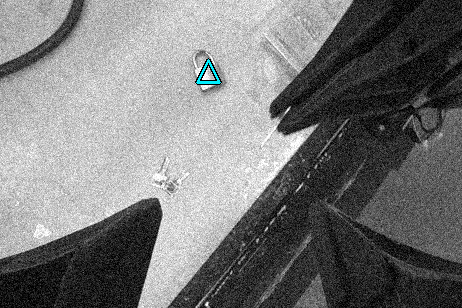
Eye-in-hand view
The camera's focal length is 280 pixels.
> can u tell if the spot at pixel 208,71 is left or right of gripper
left
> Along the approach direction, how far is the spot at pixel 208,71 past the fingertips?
10.8 inches
